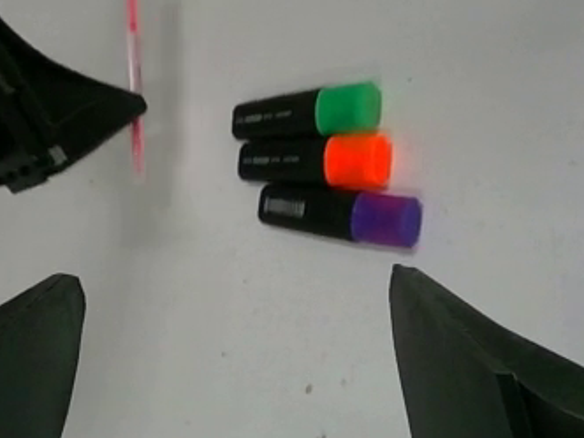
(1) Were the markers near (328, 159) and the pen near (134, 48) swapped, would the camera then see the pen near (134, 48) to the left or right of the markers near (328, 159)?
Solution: right
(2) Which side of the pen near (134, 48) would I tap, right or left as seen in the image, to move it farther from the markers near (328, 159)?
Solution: right
